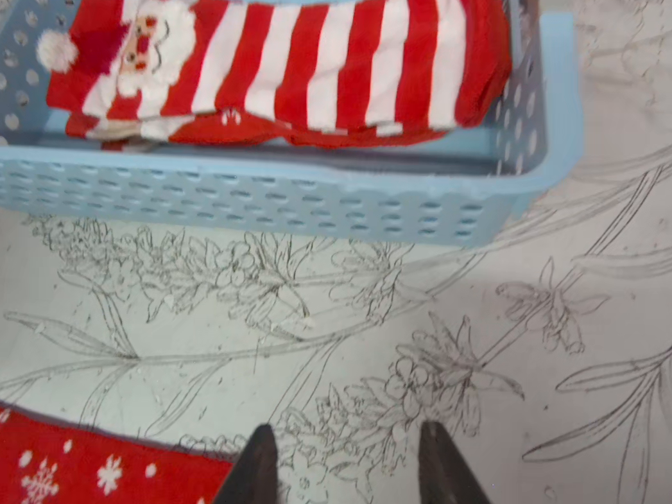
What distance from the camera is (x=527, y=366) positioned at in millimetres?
188

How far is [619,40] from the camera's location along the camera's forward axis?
0.747ft

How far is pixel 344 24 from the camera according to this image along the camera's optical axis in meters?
0.213

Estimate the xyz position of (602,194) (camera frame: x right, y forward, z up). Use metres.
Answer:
(0.129, 0.204, 0.027)

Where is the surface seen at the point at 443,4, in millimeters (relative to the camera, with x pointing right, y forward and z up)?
(50, 191, 108)

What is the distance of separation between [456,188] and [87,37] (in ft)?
0.731

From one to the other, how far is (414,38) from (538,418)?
165mm

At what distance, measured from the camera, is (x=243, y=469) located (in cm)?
8.5

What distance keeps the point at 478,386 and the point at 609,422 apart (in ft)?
0.167

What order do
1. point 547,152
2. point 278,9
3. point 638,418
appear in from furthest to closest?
point 278,9
point 638,418
point 547,152

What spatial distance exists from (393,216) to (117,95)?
0.528 ft

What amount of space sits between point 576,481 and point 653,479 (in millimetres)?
28

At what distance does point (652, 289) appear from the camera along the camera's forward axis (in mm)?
189

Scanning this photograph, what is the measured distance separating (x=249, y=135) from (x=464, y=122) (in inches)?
4.40

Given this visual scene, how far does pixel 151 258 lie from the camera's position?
9.21 inches

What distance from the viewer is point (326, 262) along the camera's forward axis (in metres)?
0.217

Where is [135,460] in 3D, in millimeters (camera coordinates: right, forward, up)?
(-87, 201, -83)

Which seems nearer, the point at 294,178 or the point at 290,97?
the point at 294,178

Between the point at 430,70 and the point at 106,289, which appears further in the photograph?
the point at 106,289

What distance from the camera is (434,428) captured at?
95mm

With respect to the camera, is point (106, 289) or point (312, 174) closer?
point (312, 174)

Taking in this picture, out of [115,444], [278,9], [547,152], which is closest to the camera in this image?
[547,152]

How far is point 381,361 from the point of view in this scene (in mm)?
199
